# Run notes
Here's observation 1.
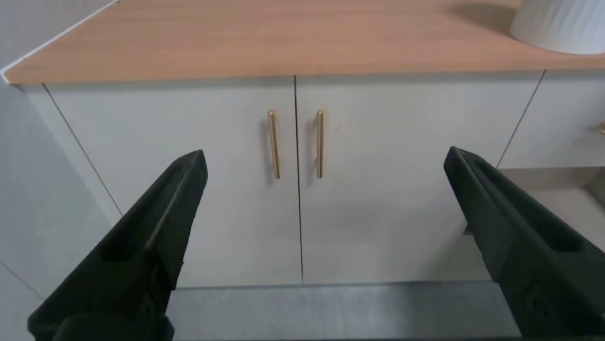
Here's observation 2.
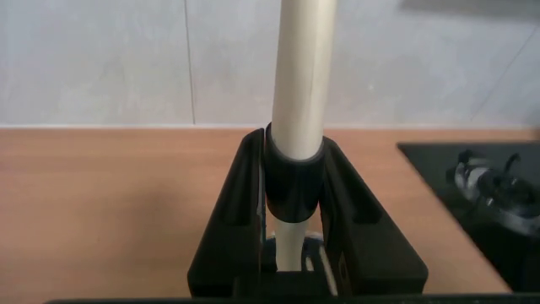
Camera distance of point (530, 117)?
85.0 centimeters

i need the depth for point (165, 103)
65.2 centimeters

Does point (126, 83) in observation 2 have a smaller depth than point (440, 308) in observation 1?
yes

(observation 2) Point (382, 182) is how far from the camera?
61.6 centimeters

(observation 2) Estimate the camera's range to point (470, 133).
80.2 centimeters

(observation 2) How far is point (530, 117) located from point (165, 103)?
108.1 centimeters

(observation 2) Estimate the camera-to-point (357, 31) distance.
61.4 centimeters

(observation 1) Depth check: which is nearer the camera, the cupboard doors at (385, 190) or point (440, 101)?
point (440, 101)

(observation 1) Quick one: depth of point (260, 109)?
55.6 centimeters

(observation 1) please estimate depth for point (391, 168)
66.9 centimeters

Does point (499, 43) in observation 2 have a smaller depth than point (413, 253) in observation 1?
yes

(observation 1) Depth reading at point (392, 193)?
72.3 centimeters

